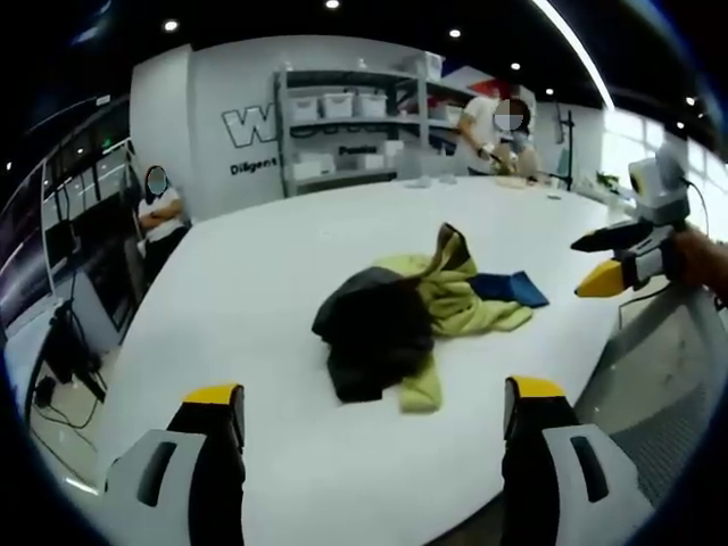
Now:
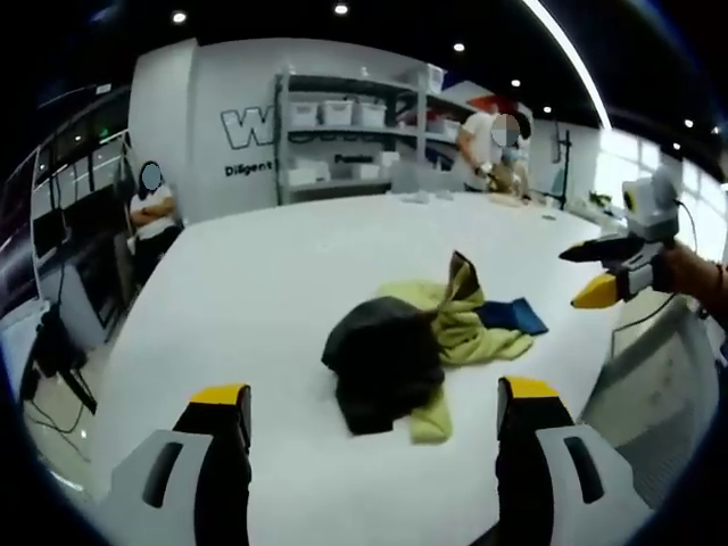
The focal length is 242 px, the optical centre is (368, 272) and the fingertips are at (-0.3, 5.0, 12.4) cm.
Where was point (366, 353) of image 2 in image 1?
[354, 320]
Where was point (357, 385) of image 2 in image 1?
[347, 352]
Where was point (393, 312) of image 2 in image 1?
[377, 279]
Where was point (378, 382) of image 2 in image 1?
[366, 350]
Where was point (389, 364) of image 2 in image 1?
[377, 331]
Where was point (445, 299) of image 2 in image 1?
[432, 267]
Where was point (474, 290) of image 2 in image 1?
[465, 260]
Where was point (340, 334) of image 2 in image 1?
[329, 304]
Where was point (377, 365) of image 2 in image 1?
[365, 333]
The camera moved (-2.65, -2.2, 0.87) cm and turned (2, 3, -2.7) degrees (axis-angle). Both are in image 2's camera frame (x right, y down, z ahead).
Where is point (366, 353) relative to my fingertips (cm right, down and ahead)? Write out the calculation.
Same point in image 1: (354, 320)
Lens distortion: small
With the camera's turn undone = (354, 320) rotated by (-2, -3, 2.7) degrees = (339, 328)
Disparity in x = 339 - 366 = -27 px
Pixels from centre = 339 - 368 = -29 px
Depth = (focal length × move right - pixels from centre × move ahead) / disparity = (242 × (-2.65) - (-29) × 0.87) / (-27) = (-641.3 - (-25.23)) / (-27) = -616.07 / (-27) = 22.8 cm
Right of the camera ≈ -0.2 cm
Down from the camera ≈ 7.9 cm
From the fingertips = (right, down, depth) - fingertips = (-0.2, 7.9, 22.8) - (-0.3, 5.0, 12.4) = (0.1, 2.9, 10.4) cm
If I closed now, would that point be between the fingertips? no
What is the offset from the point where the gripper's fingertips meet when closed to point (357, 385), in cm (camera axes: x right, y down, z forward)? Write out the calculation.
Same point in image 1: (347, 352)
Lens distortion: small
With the camera's turn undone = (347, 352) rotated by (-2, -3, 2.7) degrees = (330, 361)
Disparity in x = 330 - 357 = -27 px
Pixels from centre = 330 - 368 = -38 px
Depth = (focal length × move right - pixels from centre × move ahead) / disparity = (242 × (-2.65) - (-38) × 0.87) / (-27) = (-641.3 - (-33.06)) / (-27) = -608.24 / (-27) = 22.5 cm
Right of the camera ≈ -1.1 cm
Down from the camera ≈ 11.3 cm
From the fingertips = (right, down, depth) - fingertips = (-1.1, 11.3, 22.5) - (-0.3, 5.0, 12.4) = (-0.8, 6.3, 10.1) cm
If I closed now, would that point be between the fingertips? no
